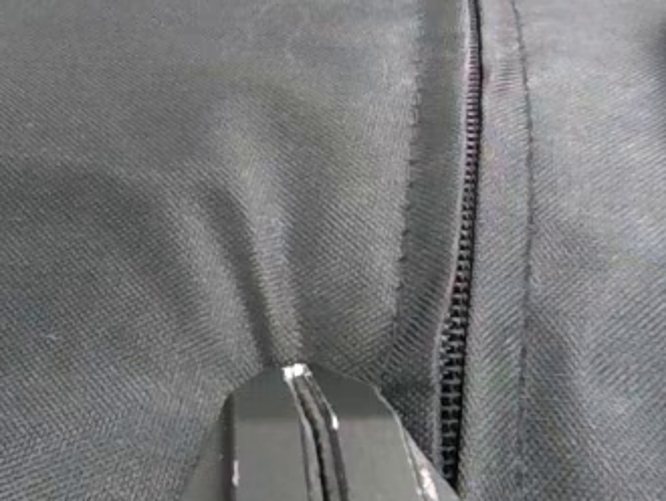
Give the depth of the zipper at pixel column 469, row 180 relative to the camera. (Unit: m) 0.127 m
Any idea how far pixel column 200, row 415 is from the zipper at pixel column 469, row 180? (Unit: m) 0.057 m
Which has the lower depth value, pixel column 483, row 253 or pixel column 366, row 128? pixel column 483, row 253
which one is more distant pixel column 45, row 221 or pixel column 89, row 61 pixel column 89, row 61
